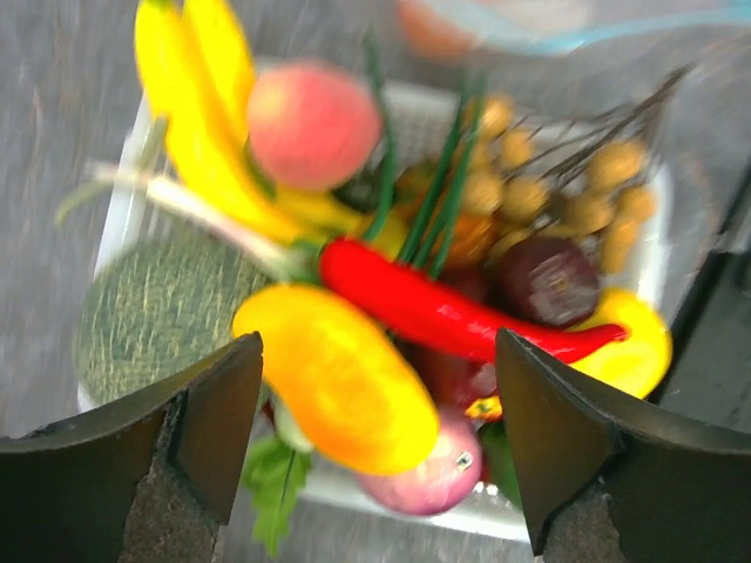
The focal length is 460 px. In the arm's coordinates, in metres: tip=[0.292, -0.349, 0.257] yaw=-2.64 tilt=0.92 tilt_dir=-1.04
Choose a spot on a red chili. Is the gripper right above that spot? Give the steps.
Red chili: at (431, 316)
Going straight down, the gripper lands at: (386, 327)
Gap right in the image ≈ 0.021 m
Gap up in the image ≈ 0.005 m
Image right, in the arm's axes = (cos(yaw), sin(yaw)) = (cos(-2.64), sin(-2.64)) = (-0.877, -0.481)
Image up, in the arm's axes = (-sin(yaw), cos(yaw)) = (0.481, -0.877)
Move = gap right × image right + gap up × image up = 0.021 × (-0.877, -0.481) + 0.005 × (0.481, -0.877) = (-0.016, -0.014) m
Goal = tip + move = (0.292, -0.349) + (-0.016, -0.014) = (0.276, -0.363) m
Distance to move = √((-0.016)² + (-0.014)²) = 0.021 m
Lined up (within 0.02 m)? 0.021 ≥ 0.02, so no
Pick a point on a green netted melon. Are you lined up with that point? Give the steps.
Green netted melon: at (160, 307)
Going straight down, the gripper lands at: (386, 327)
Gap right in the image ≈ -0.109 m
Gap up in the image ≈ 0.011 m
Image right, in the arm's axes = (cos(yaw), sin(yaw)) = (cos(-2.64), sin(-2.64)) = (-0.877, -0.481)
Image up, in the arm's axes = (-sin(yaw), cos(yaw)) = (0.481, -0.877)
Move = gap right × image right + gap up × image up = -0.109 × (-0.877, -0.481) + 0.011 × (0.481, -0.877) = (0.101, 0.043) m
Goal = tip + move = (0.292, -0.349) + (0.101, 0.043) = (0.393, -0.306) m
Distance to move = √(0.101² + 0.043²) = 0.110 m
Lined up (within 0.02 m)? 0.110 ≥ 0.02, so no
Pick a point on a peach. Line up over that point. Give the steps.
Peach: at (313, 120)
Going straight down, the gripper lands at: (386, 327)
Gap right in the image ≈ -0.038 m
Gap up in the image ≈ 0.108 m
Image right, in the arm's axes = (cos(yaw), sin(yaw)) = (cos(-2.64), sin(-2.64)) = (-0.877, -0.481)
Image up, in the arm's axes = (-sin(yaw), cos(yaw)) = (0.481, -0.877)
Move = gap right × image right + gap up × image up = -0.038 × (-0.877, -0.481) + 0.108 × (0.481, -0.877) = (0.085, -0.076) m
Goal = tip + move = (0.292, -0.349) + (0.085, -0.076) = (0.377, -0.425) m
Distance to move = √(0.085² + (-0.076)²) = 0.114 m
Lined up to begin with (within 0.02 m)? 0.114 ≥ 0.02, so no
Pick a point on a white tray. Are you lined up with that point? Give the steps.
White tray: at (424, 110)
Going straight down, the gripper lands at: (386, 327)
Gap right in the image ≈ 0.023 m
Gap up in the image ≈ 0.136 m
Image right, in the arm's axes = (cos(yaw), sin(yaw)) = (cos(-2.64), sin(-2.64)) = (-0.877, -0.481)
Image up, in the arm's axes = (-sin(yaw), cos(yaw)) = (0.481, -0.877)
Move = gap right × image right + gap up × image up = 0.023 × (-0.877, -0.481) + 0.136 × (0.481, -0.877) = (0.045, -0.130) m
Goal = tip + move = (0.292, -0.349) + (0.045, -0.130) = (0.337, -0.479) m
Distance to move = √(0.045² + (-0.130)²) = 0.138 m
Lined up (within 0.02 m)? 0.138 ≥ 0.02, so no
